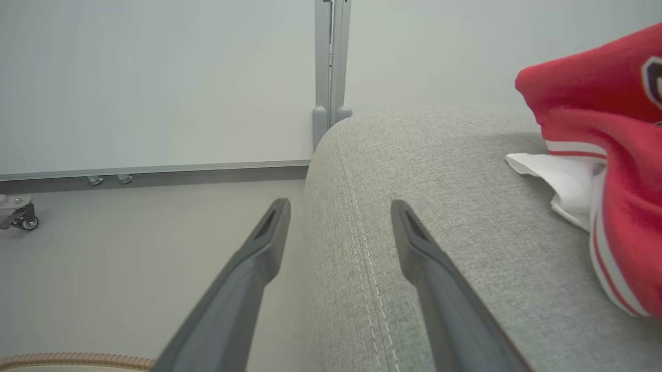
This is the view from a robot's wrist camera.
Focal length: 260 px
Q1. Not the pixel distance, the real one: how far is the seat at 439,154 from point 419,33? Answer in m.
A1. 0.502m

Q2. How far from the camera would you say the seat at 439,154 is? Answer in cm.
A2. 22.1cm

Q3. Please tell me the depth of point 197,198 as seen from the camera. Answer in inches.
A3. 27.7in

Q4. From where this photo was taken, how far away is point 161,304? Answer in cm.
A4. 45.9cm

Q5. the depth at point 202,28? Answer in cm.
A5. 52.8cm

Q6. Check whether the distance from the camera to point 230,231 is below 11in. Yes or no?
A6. No

